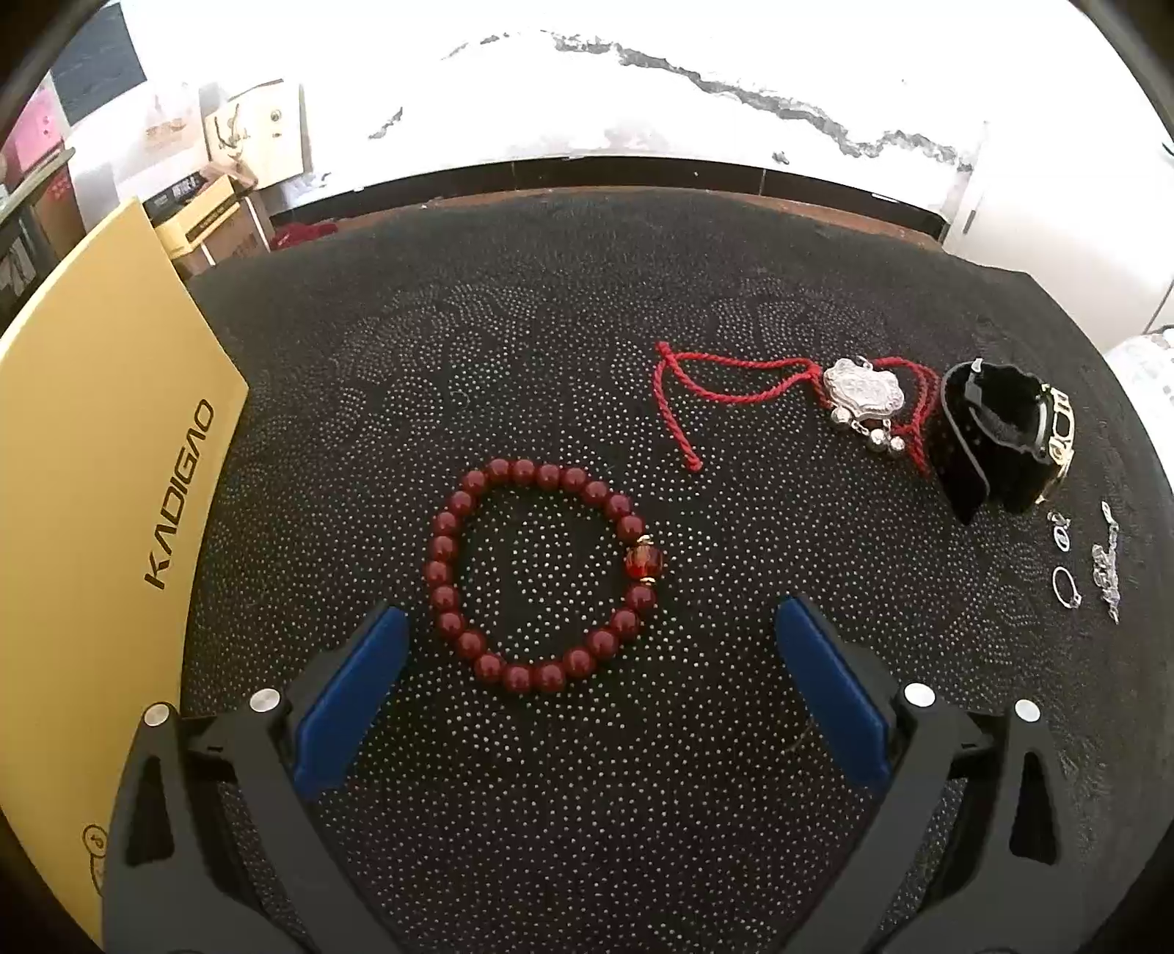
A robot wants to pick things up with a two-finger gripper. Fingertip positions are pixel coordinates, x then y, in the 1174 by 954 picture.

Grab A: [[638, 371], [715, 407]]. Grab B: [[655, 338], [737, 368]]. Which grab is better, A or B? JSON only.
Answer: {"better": "A", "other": "slips"}

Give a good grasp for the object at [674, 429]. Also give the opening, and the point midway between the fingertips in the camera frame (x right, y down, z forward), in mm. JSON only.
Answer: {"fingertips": [[626, 372], [725, 408]], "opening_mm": 36, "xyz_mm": [29, -30, 150]}

